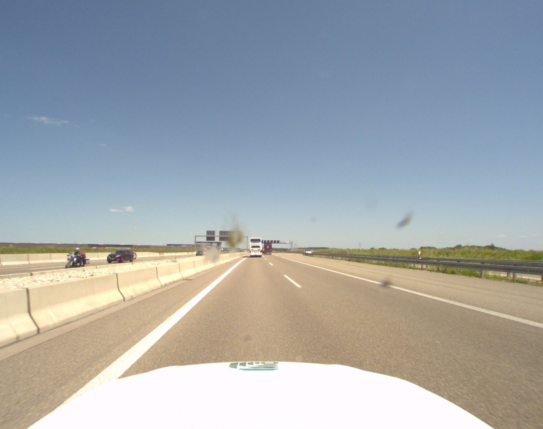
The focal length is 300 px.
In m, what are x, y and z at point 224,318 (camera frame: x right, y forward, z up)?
(-1.07, 6.40, -2.27)

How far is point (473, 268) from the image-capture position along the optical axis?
17.0 m

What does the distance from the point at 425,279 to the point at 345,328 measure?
11105mm

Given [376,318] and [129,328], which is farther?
[376,318]

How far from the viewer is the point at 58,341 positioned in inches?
183

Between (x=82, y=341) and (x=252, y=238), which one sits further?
(x=252, y=238)

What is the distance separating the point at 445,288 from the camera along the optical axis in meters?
11.5

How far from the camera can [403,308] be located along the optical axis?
299 inches

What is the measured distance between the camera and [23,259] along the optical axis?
29671 mm

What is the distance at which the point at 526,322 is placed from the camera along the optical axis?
627cm

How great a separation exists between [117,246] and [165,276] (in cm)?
5436

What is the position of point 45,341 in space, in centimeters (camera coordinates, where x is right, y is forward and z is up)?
(-396, 480, -217)

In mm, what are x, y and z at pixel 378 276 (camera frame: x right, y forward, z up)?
(5690, 16636, -3356)

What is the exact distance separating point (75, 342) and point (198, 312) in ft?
9.45

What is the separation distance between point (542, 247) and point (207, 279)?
34307 mm

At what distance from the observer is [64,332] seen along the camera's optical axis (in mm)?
5262

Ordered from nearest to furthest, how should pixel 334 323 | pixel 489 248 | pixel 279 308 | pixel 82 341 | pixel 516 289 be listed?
pixel 82 341, pixel 334 323, pixel 279 308, pixel 516 289, pixel 489 248

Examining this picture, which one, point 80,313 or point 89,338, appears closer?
point 89,338

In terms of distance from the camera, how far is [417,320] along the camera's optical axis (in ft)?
20.7

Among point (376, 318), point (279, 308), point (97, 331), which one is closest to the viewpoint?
point (97, 331)

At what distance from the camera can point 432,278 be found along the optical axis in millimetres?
15446

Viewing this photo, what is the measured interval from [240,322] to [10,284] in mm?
5324

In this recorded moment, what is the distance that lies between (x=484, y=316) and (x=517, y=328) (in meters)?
1.03
